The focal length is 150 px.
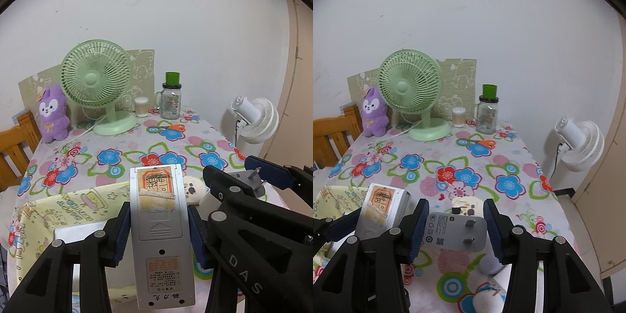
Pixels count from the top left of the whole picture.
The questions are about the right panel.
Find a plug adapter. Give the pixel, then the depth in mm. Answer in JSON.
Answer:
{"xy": [457, 231], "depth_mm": 97}

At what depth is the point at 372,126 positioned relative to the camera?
19.77 inches

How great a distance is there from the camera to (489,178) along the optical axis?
37.8 cm

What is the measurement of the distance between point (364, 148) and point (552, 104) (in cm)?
89.2

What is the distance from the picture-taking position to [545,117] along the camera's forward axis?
70.0cm

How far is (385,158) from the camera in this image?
1.394 ft

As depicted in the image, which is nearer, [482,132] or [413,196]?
[413,196]

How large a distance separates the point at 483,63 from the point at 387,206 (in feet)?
2.001

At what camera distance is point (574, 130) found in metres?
0.556

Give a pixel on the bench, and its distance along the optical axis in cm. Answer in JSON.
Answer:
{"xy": [505, 154], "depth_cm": 46.6}

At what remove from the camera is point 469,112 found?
2.134ft

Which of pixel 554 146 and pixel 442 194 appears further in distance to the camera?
pixel 554 146

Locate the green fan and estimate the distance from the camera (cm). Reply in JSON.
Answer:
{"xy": [409, 82], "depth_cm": 34.4}

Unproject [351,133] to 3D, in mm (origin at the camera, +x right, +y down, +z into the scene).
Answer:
(-583, -128, 562)

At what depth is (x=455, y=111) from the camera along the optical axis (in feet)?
1.862

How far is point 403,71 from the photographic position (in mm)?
327

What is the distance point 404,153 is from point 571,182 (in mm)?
1355

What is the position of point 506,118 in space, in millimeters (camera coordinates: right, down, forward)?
(183, -184, 688)

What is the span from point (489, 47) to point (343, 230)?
678mm

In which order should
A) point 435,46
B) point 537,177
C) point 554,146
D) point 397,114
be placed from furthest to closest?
point 554,146
point 397,114
point 435,46
point 537,177
